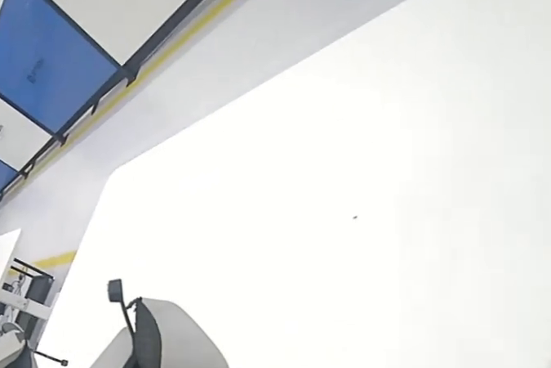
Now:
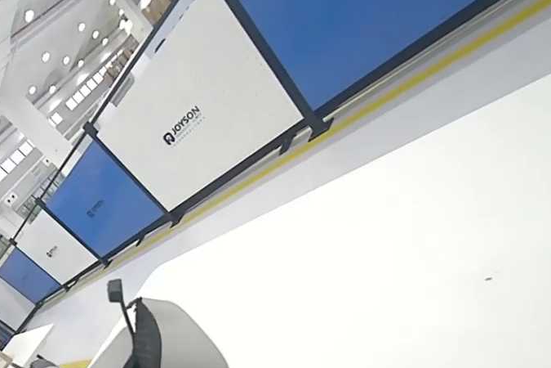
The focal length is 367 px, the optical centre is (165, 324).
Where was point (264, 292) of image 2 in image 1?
[210, 215]
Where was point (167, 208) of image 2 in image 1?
[120, 61]
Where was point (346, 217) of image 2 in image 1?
[280, 137]
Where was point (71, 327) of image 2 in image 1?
[41, 223]
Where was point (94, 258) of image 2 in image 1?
[47, 135]
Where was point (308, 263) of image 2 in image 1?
[246, 188]
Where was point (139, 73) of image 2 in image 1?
out of view
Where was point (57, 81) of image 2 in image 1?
out of view
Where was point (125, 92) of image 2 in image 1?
out of view
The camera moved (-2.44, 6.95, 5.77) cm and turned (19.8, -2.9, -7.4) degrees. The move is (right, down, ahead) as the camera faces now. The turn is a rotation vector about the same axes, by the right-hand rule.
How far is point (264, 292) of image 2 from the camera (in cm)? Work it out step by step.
Match in image 1: (210, 215)
Lens distortion: small
Corrected for the turn = (210, 215) rotated by (-19.8, 2.9, 7.4) degrees = (232, 352)
Parallax in y = 352 − 292 = 60 px
Pixels from centre = 352 − 324 = 28 px
Depth = (focal length × move down − pixels from centre × move ahead) ÷ parallax = (367 × 6.95 − 28 × 5.77) ÷ 60 = (2550.65 − 161.56) ÷ 60 = 2389.09 ÷ 60 = 39.8 cm
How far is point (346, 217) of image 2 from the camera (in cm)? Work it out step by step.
Match in image 1: (280, 137)
Lens distortion: small
Corrected for the turn = (280, 137) rotated by (-19.8, 2.9, 7.4) degrees = (302, 291)
Parallax in y = 291 − 217 = 74 px
Pixels from centre = 291 − 324 = -33 px
Depth = (focal length × move down − pixels from centre × move ahead) ÷ parallax = (367 × 6.95 − (-33) × 5.77) ÷ 74 = (2550.65 − (-190.41)) ÷ 74 = 2741.06 ÷ 74 = 37.0 cm
